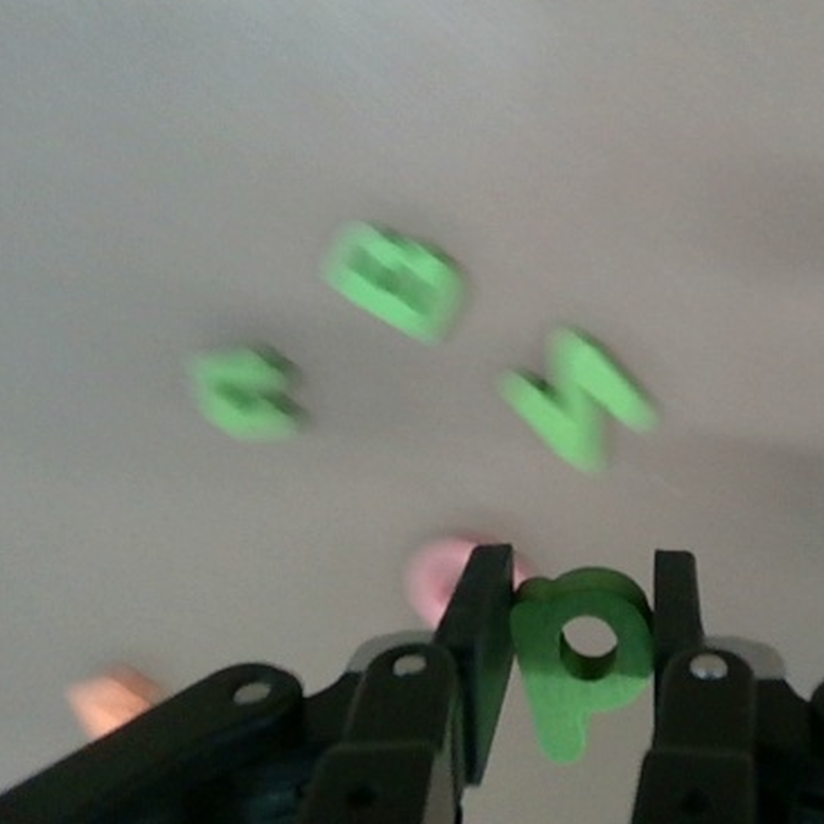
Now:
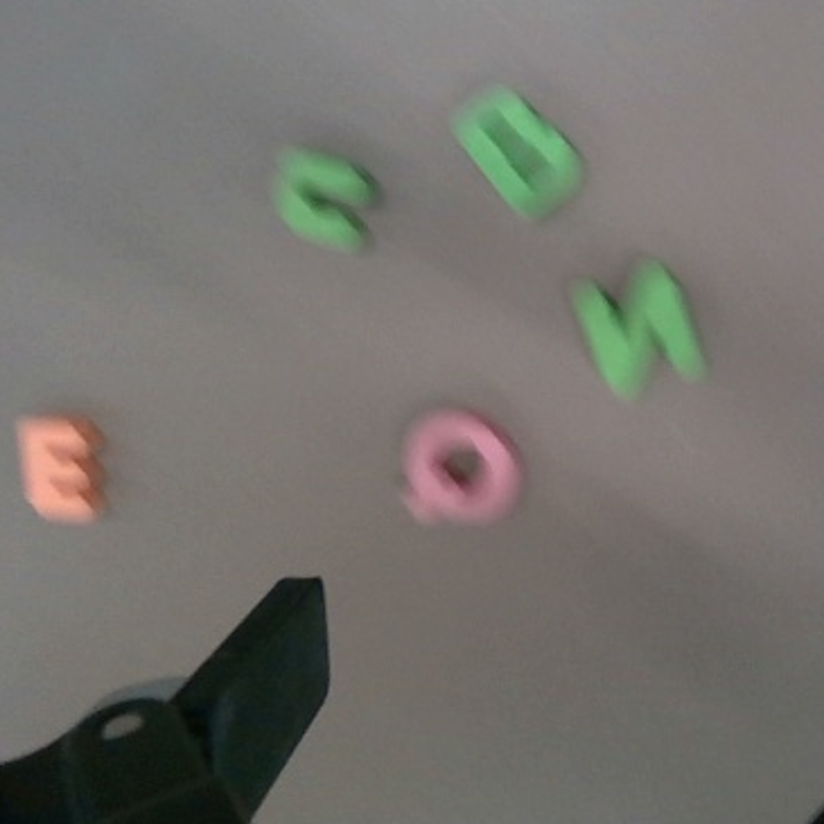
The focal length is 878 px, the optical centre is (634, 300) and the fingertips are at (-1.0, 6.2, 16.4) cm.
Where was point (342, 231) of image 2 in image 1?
[273, 419]
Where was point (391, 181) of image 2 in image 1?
[297, 350]
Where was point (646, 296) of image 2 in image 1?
[570, 366]
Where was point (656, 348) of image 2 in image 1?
[600, 410]
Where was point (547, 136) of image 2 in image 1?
[415, 253]
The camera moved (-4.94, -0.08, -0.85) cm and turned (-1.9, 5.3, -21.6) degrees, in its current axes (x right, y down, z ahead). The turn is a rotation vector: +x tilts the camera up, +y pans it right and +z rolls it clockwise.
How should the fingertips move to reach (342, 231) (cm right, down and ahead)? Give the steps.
In image 1: (273, 419)
Lens distortion: small
Without the rotation = (273, 419) rotated by (1.9, -5.3, 21.6) degrees = (162, 232)
Parallax in x = 162 - 342 = -180 px
Pixels from centre = 162 - 634 = -472 px
Depth = (focal length · move right - pixels from centre · move ahead) / parallax = (878 · (-4.94) - (-472) · (-0.85)) / (-180) = (-4337.32 - 401.2) / (-180) = -4738.52 / (-180) = 26.3 cm
Right of the camera = (x - centre x) · depth / focal length = (342 - 634) · 26.3 / 878 = -8.7 cm
Down from the camera = (y - centre y) · depth / focal length = (231 - 300) · 26.3 / 878 = -2.1 cm
From the fingertips = (right, down, depth) - fingertips = (-8.7, -2.1, 26.3) - (-1.0, 6.2, 16.4) = (-7.7, -8.3, 9.9) cm
Between the fingers? no
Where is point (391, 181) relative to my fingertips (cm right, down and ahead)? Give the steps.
In image 1: (297, 350)
Lens distortion: small
Without the rotation = (297, 350) rotated by (1.9, -5.3, 21.6) degrees = (213, 174)
Parallax in x = 213 - 391 = -178 px
Pixels from centre = 213 - 634 = -421 px
Depth = (focal length · move right - pixels from centre · move ahead) / parallax = (878 · (-4.94) - (-421) · (-0.85)) / (-178) = (-4337.32 - 357.85) / (-178) = -4695.17 / (-178) = 26.4 cm
Right of the camera = (x - centre x) · depth / focal length = (391 - 634) · 26.4 / 878 = -7.3 cm
Down from the camera = (y - centre y) · depth / focal length = (181 - 300) · 26.4 / 878 = -3.6 cm
From the fingertips = (right, down, depth) - fingertips = (-7.3, -3.6, 26.4) - (-1.0, 6.2, 16.4) = (-6.3, -9.8, 10.0) cm
Between the fingers? no
